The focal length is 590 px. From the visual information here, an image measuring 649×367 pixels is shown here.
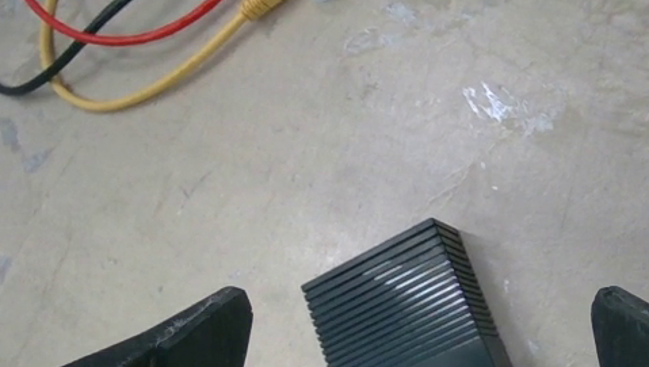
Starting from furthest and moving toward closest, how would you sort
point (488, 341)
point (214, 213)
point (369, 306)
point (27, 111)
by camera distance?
point (27, 111) → point (214, 213) → point (369, 306) → point (488, 341)

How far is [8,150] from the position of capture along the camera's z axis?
439 mm

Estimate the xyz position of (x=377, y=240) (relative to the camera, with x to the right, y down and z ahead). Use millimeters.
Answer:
(25, 26, 268)

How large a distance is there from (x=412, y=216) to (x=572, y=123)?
3.12 inches

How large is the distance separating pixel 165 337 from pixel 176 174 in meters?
0.24

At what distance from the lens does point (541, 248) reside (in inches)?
8.90

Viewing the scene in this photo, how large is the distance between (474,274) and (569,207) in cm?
4.7

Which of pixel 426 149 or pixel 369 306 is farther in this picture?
pixel 426 149

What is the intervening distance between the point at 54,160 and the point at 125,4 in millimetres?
109

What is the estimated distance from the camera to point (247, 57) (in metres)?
0.34

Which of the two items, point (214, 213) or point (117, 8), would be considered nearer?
point (214, 213)

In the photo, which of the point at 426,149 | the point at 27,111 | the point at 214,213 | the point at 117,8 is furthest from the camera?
the point at 27,111

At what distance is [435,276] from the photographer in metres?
0.22

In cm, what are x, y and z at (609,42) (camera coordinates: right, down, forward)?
(11.8, -5.9, 23.5)

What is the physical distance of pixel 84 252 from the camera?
37.1cm

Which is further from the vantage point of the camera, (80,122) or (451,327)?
(80,122)

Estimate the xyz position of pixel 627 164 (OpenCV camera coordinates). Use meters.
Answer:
(0.119, -0.008, 0.217)

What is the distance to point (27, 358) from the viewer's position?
0.37 metres

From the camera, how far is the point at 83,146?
0.40 metres

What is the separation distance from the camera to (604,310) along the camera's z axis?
0.13 metres

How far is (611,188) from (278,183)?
162 mm

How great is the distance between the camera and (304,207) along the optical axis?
0.29 meters

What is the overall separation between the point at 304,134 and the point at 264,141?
24mm
